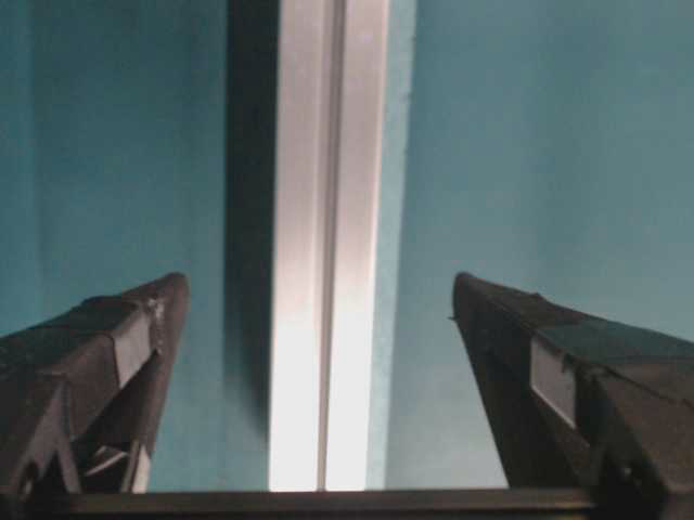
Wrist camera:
[request] Is there a rail in this image? Answer yes or no.
[reply] yes
[request] Depth to point (433, 389), please.
[reply] I'd estimate 27.0 cm.
[request] Need depth of point (200, 203) from the camera.
[reply] About 25.7 cm.
